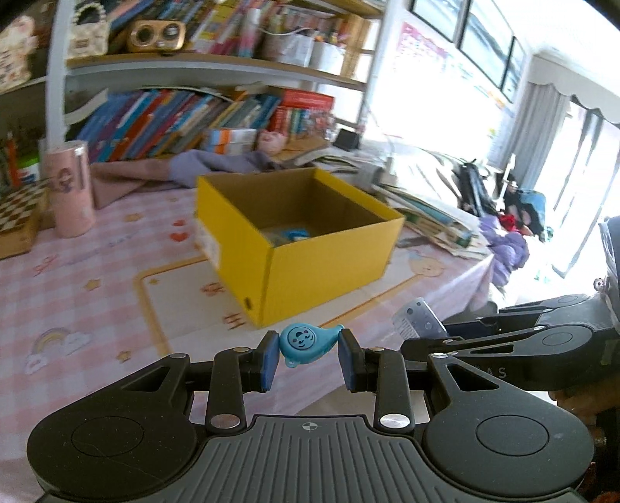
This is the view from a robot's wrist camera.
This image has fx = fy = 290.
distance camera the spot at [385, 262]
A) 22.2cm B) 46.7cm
B)
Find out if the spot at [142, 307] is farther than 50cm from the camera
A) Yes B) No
B)
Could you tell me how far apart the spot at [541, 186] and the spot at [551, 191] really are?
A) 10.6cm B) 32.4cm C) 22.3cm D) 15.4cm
D)
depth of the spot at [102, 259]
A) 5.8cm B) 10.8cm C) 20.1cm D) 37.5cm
D)
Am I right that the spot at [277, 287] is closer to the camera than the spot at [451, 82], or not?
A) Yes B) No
A)
